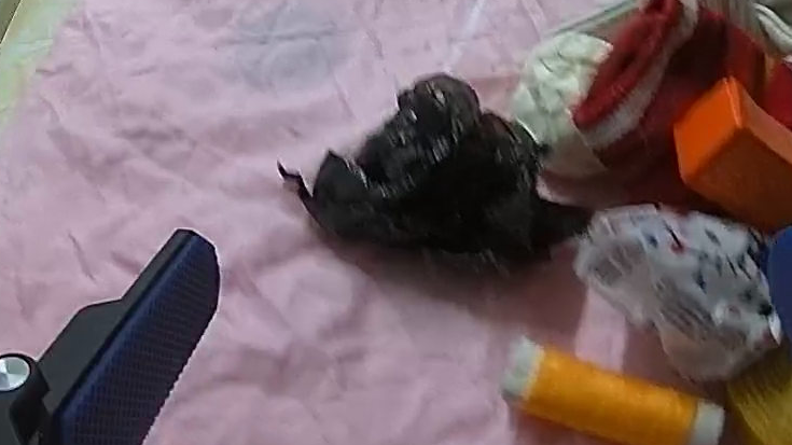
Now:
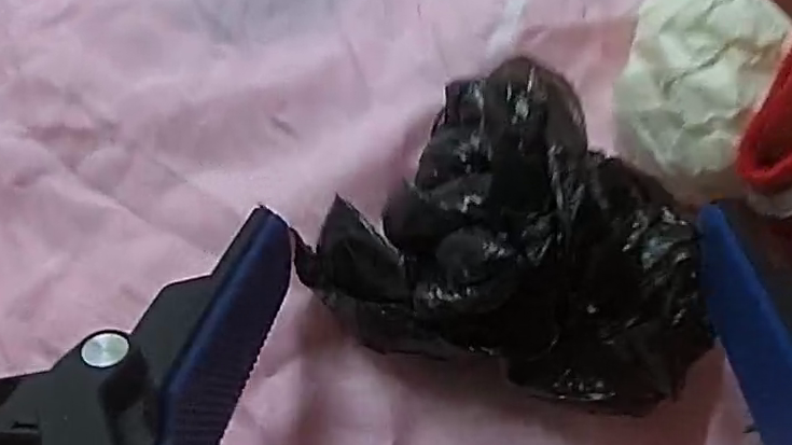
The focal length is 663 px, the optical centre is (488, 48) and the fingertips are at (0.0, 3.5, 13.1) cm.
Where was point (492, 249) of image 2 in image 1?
[414, 154]
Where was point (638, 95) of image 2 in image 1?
[522, 104]
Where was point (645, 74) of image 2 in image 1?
[526, 91]
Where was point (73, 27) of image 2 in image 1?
[153, 76]
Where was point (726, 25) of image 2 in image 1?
[573, 52]
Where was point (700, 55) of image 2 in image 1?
[558, 71]
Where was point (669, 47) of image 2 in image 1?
[539, 70]
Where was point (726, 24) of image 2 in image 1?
[573, 52]
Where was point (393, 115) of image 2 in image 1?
[367, 124]
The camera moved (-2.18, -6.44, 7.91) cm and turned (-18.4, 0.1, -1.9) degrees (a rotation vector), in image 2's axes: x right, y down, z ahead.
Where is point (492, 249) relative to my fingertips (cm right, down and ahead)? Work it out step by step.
Same point in image 1: (414, 154)
Lens distortion: small
With the camera's turn undone = (414, 154) rotated by (18.4, -0.1, 1.9) degrees = (413, -63)
Shift in y = -63 - 249 = -312 px
Pixels from centre = -63 - 48 = -111 px
Depth = (focal length · move down - pixels from centre · move ahead) / shift = (663 · (-6.44) - (-111) · 7.91) / (-312) = (-4269.72 - (-878.01)) / (-312) = -3391.71 / (-312) = 10.9 cm
Right of the camera = (x - centre x) · depth / focal length = (492 - 488) · 10.9 / 663 = 0.1 cm
Down from the camera = (y - centre y) · depth / focal length = (249 - 48) · 10.9 / 663 = 3.3 cm
From the fingertips = (right, down, depth) - fingertips = (0.1, 3.3, 10.9) - (0.0, 3.5, 13.1) = (0.1, -0.2, -2.2) cm
Between the fingers? yes
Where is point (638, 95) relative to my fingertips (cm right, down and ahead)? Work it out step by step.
Same point in image 1: (522, 104)
Lens distortion: small
With the camera's turn undone = (522, 104) rotated by (18.4, -0.1, 1.9) degrees = (523, -111)
Shift in y = -111 - 95 = -206 px
Pixels from centre = -111 - 48 = -159 px
Depth = (focal length · move down - pixels from centre · move ahead) / shift = (663 · (-6.44) - (-159) · 7.91) / (-206) = (-4269.72 - (-1257.69)) / (-206) = -3012.03 / (-206) = 14.6 cm
Right of the camera = (x - centre x) · depth / focal length = (638 - 488) · 14.6 / 663 = 3.3 cm
Down from the camera = (y - centre y) · depth / focal length = (95 - 48) · 14.6 / 663 = 1.0 cm
From the fingertips = (right, down, depth) - fingertips = (3.3, 1.0, 14.6) - (0.0, 3.5, 13.1) = (3.3, -2.5, 1.5) cm
Between the fingers? no
